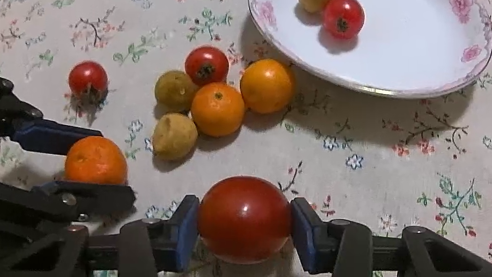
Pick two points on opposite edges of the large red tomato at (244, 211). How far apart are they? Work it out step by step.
Real size ≈ 3.4 cm
Opposite edges: (244, 176), (244, 264)
Size in pixels = 264 − 176 = 88 px
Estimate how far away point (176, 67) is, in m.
0.246
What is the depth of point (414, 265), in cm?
7.0
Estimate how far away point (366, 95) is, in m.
0.218
